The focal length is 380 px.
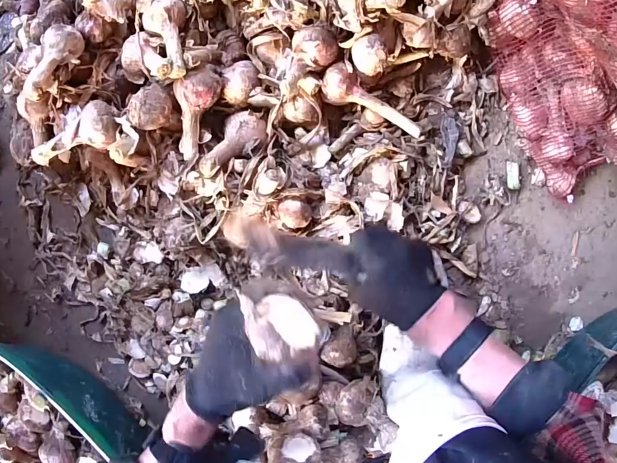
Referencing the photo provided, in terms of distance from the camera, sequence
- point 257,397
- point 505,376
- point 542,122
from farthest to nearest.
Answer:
point 542,122
point 505,376
point 257,397

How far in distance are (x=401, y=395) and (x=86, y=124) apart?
48.4 cm

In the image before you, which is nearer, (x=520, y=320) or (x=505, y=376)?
(x=505, y=376)

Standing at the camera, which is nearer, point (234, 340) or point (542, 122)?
point (234, 340)

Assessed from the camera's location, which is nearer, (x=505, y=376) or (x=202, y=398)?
(x=202, y=398)

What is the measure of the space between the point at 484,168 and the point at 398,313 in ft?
0.890

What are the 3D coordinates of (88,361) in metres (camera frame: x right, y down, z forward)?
(-0.369, 0.237, 0.551)

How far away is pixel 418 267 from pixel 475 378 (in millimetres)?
124

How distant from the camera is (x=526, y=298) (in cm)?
50.2

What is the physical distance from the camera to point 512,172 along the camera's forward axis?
0.473 meters

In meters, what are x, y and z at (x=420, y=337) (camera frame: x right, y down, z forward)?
(0.108, 0.102, 0.343)

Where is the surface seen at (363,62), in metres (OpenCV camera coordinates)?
(0.068, -0.190, 0.401)

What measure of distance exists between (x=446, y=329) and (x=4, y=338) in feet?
2.384

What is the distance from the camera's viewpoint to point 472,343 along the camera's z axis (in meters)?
0.323

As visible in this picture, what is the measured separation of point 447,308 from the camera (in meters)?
0.344

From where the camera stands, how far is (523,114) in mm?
425

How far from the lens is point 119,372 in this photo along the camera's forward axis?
1.880 ft

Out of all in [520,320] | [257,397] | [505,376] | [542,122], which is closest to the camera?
[257,397]

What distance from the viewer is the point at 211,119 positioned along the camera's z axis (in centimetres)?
46.7

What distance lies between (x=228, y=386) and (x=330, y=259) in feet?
0.486

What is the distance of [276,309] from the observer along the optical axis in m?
0.271

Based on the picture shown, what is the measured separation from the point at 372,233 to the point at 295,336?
141 millimetres

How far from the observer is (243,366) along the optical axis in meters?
0.251
